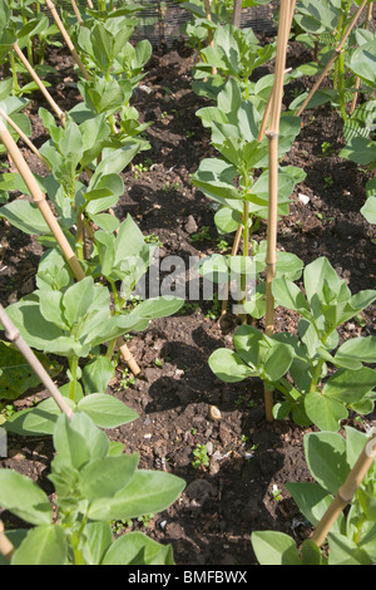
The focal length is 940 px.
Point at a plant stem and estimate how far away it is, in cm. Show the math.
Position in the image: (245, 254)
Endpoints: (243, 323), (246, 201)
Span in pixels = √((246 - 243)² + (323 - 201)²) = 122 px
Actual span ≈ 20.0 cm
Distance = focal length · actual span / span in pixels = 940 · 20.0 / 122 = 154.1 cm
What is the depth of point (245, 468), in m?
1.50
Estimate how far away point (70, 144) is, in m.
1.46
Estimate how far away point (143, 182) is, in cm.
196.6
